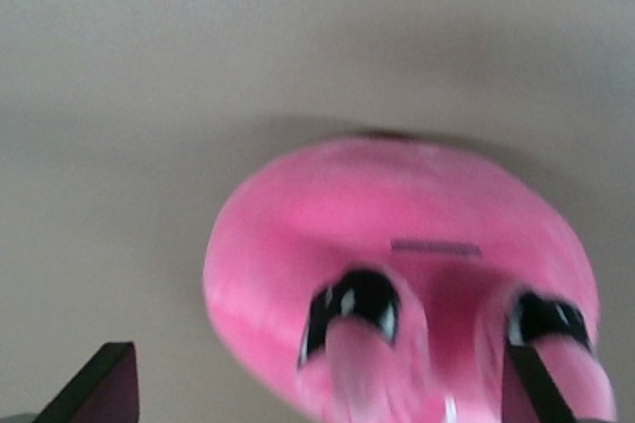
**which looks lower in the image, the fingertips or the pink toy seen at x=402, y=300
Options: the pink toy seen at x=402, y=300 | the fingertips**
the fingertips

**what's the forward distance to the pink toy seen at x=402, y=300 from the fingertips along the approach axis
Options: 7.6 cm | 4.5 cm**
4.5 cm

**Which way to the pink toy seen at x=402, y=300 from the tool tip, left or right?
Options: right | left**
right

